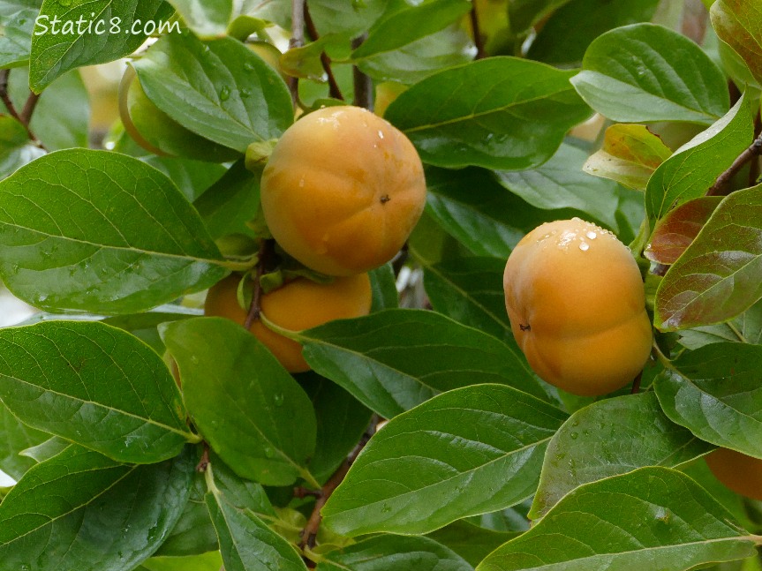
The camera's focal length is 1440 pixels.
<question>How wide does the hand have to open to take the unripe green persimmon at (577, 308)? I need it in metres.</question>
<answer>0.050</answer>
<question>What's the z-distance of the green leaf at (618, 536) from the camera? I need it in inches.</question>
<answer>18.9</answer>
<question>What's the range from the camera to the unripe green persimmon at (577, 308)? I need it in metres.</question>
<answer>0.515</answer>
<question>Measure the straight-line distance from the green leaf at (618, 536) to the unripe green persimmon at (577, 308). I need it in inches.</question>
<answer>3.4</answer>
